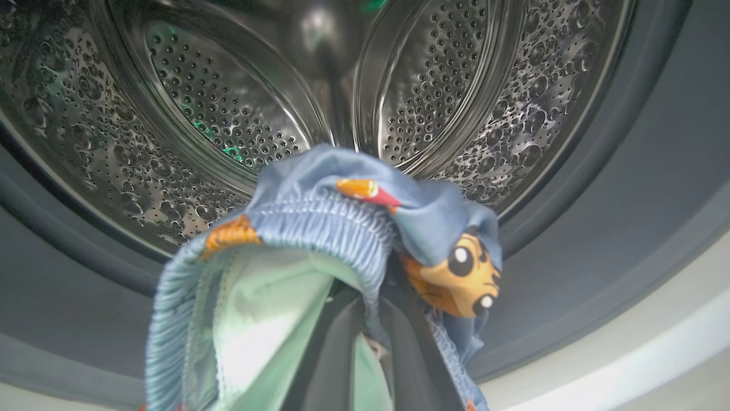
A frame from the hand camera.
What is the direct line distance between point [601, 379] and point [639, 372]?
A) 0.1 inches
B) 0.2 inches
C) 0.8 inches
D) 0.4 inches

C

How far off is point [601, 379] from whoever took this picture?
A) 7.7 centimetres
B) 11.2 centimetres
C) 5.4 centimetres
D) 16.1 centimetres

D

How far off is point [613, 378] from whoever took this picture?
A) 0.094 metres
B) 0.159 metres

B

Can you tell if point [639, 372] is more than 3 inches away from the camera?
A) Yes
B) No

A

